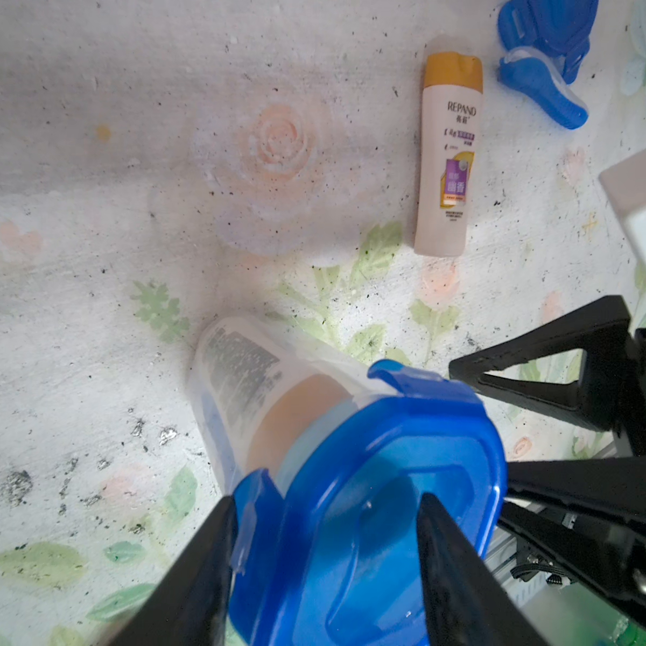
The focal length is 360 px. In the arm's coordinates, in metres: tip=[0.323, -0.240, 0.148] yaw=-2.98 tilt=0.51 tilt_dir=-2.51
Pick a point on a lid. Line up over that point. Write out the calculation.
Lid: pixel (362, 513)
Where the gripper would land: (331, 517)
Error right in the image ≈ 0.005 m
Error up in the image ≈ 0.005 m
Image right, in the arm's axes = (cos(yaw), sin(yaw)) = (cos(-2.98), sin(-2.98)) = (-0.987, -0.161)
Image up, in the arm's axes = (-sin(yaw), cos(yaw)) = (0.161, -0.987)
Move = error right × image right + error up × image up = 0.005 × (-0.987, -0.161) + 0.005 × (0.161, -0.987) = (-0.004, -0.006) m
Goal = tip + move = (0.323, -0.240) + (-0.004, -0.006) = (0.319, -0.246) m
Distance to move = √((-0.004)² + (-0.006)²) = 0.007 m
Lined up to begin with (within 0.02 m)? 0.007 < 0.02, so yes
